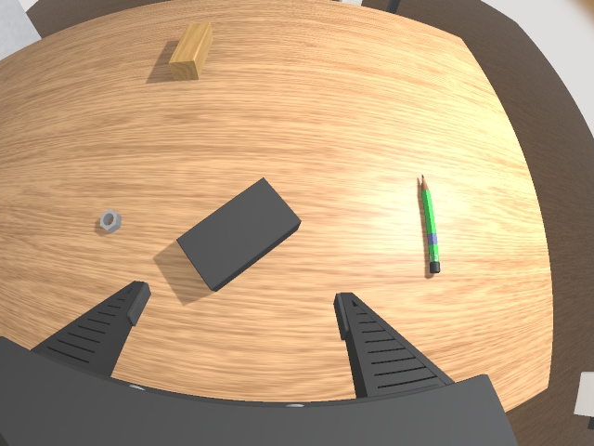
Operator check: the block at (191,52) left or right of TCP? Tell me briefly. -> I'd say left.
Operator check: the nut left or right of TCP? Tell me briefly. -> I'd say left.
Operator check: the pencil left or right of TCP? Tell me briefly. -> I'd say right.
